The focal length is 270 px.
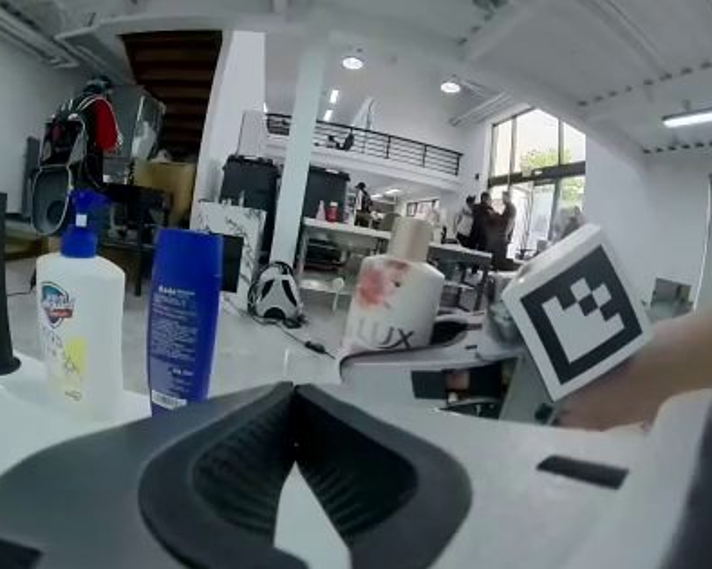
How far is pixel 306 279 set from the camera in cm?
246.9

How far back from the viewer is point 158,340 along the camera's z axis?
17.9 cm

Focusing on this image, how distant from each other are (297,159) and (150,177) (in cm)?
136.9

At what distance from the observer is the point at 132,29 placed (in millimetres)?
1485

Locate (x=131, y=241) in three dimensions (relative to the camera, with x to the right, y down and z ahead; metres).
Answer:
(-2.008, -0.360, 1.907)

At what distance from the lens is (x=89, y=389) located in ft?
0.55

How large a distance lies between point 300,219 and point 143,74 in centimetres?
288.4

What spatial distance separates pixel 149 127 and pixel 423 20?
10.056 ft

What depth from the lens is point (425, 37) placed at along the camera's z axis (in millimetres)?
2142

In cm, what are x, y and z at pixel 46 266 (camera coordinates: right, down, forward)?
(-25.5, -0.8, 13.7)

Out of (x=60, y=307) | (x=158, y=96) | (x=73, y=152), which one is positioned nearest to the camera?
(x=60, y=307)

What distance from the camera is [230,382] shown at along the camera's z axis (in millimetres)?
1172

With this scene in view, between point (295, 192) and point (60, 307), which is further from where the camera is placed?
point (295, 192)

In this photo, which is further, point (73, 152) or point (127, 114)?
point (127, 114)

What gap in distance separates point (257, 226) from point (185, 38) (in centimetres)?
249.4

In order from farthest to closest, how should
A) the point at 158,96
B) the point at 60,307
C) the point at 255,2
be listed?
the point at 158,96, the point at 255,2, the point at 60,307

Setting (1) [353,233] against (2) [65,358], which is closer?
(2) [65,358]

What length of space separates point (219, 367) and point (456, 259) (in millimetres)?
2146

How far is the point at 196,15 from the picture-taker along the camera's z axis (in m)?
1.52

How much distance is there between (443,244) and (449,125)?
4519 mm

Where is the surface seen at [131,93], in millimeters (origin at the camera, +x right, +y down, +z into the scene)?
(-2211, -1956, 1757)

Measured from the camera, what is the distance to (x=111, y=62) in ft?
6.34

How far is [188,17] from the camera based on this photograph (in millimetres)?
1526
